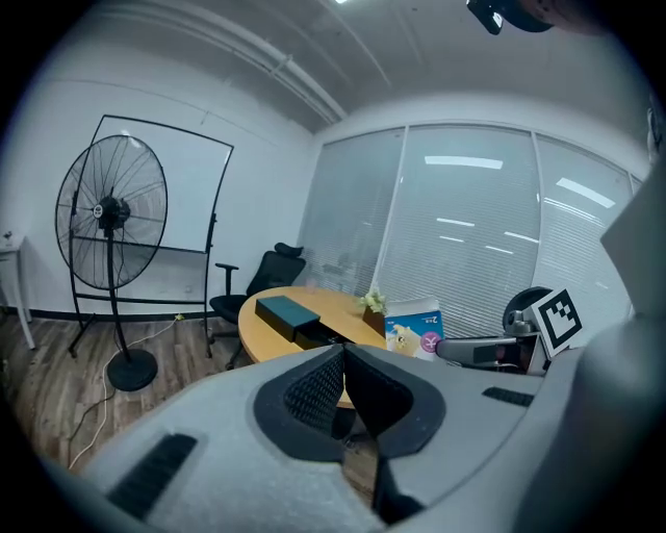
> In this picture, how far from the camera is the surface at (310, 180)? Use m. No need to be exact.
1.86
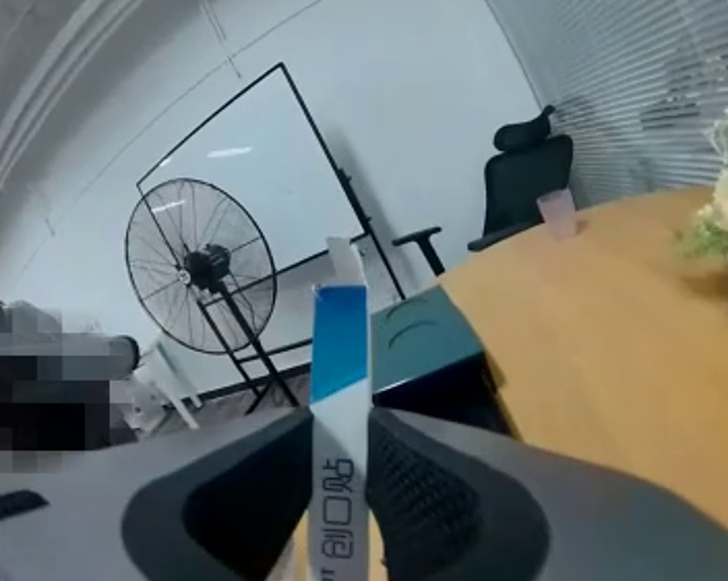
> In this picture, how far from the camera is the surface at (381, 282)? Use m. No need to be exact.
1.84
